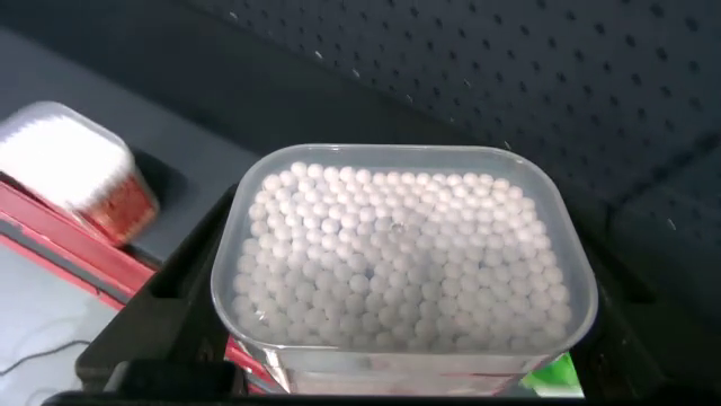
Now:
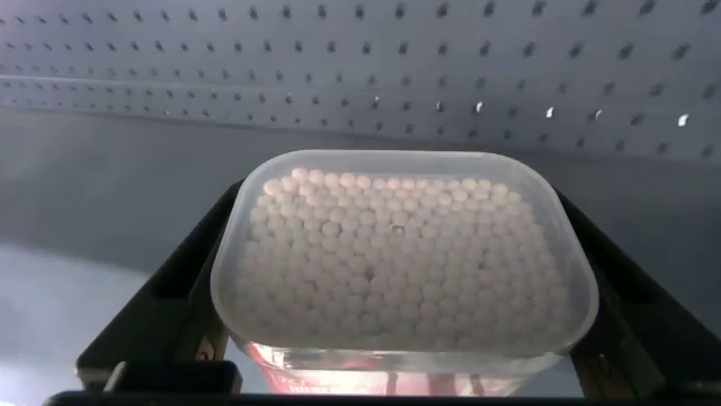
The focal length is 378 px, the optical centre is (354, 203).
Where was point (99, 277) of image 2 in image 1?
[103, 93]
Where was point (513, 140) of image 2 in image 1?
[411, 102]
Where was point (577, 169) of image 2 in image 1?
[440, 133]
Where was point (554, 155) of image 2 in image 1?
[432, 120]
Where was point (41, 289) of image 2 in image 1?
[54, 86]
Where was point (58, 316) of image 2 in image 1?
[67, 107]
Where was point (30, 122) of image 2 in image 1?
out of view
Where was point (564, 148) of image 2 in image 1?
[438, 118]
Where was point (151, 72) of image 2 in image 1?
out of view
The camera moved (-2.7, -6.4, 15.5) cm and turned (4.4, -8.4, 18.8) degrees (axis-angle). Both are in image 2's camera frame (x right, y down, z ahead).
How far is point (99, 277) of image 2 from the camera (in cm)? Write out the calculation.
Match in image 1: (103, 93)
Lens distortion: small
Corrected for the turn = (103, 93) rotated by (-4.4, 8.4, -18.8) degrees = (163, 201)
Shift in y = 201 - 277 = -76 px
Pixels from centre = 201 - 203 = -2 px
Depth = (focal length * move down - pixels from centre * move ahead) / shift = (378 * (-6.4) - (-2) * 15.5) / (-76) = (-2419.2 - (-31)) / (-76) = -2388.2 / (-76) = 31.4 cm
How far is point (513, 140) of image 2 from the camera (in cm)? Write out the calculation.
Match in image 1: (411, 102)
Lens distortion: small
Corrected for the turn = (411, 102) rotated by (-4.4, 8.4, -18.8) degrees = (435, 108)
Shift in x = 435 - 513 = -78 px
Pixels from centre = 435 - 354 = 81 px
Depth = (focal length * move right - pixels from centre * move ahead) / shift = (378 * (-2.7) - 81 * 15.5) / (-78) = (-1020.6 - 1255.5) / (-78) = -2276.1 / (-78) = 29.2 cm
